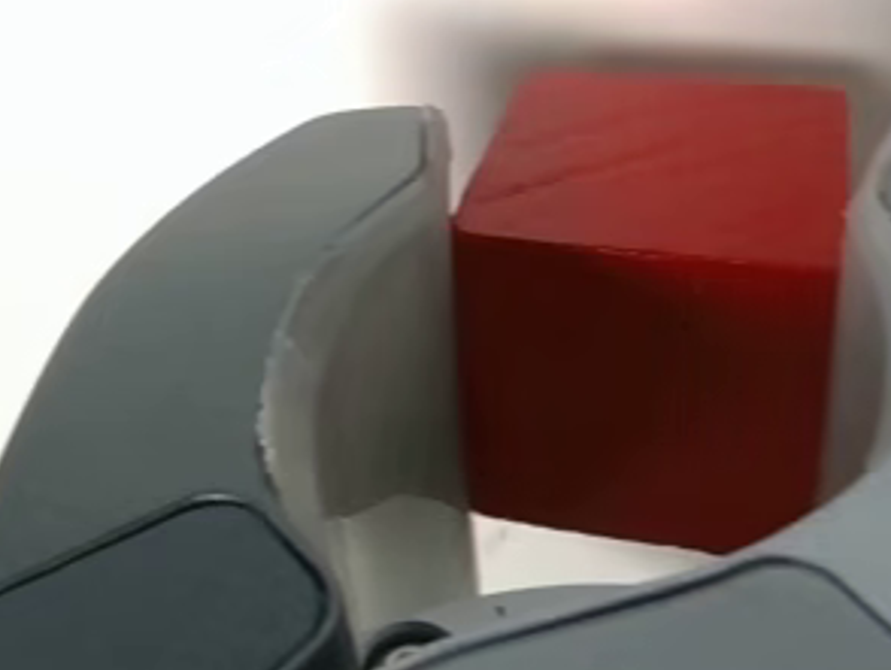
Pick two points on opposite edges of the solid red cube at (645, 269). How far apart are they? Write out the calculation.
Actual size ≈ 5.6 cm
Edge pixels: (621, 536), (663, 77)
Size in the image = √((663 - 621)² + (536 - 77)²) = 461 px
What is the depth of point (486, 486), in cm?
13.0
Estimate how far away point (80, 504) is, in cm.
7.5
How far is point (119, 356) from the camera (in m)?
0.087
